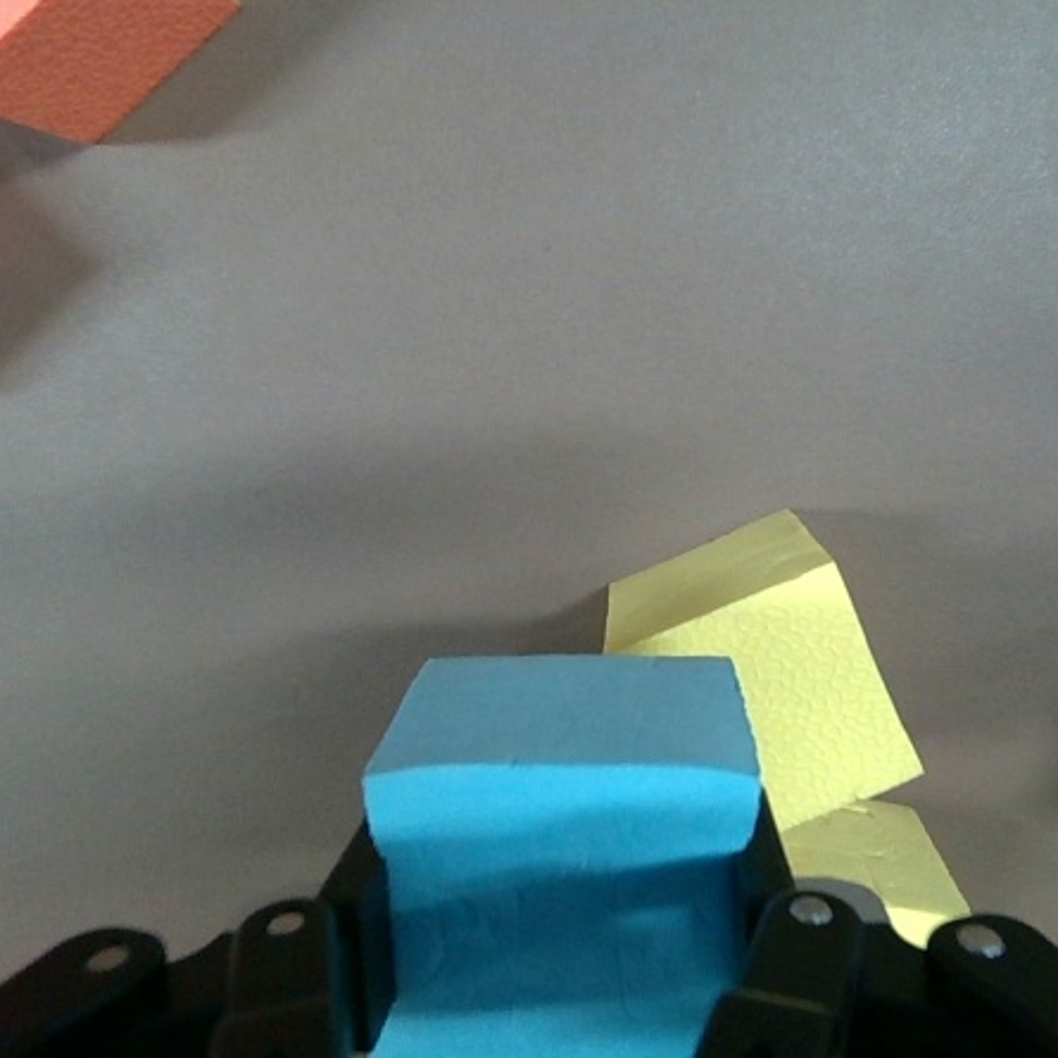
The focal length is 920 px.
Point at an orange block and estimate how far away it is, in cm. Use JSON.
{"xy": [39, 22], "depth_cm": 20.4}
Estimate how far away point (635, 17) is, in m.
0.254
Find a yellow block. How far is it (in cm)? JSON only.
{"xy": [757, 595], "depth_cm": 22.0}
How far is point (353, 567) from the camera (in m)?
0.281
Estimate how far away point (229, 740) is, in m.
0.290
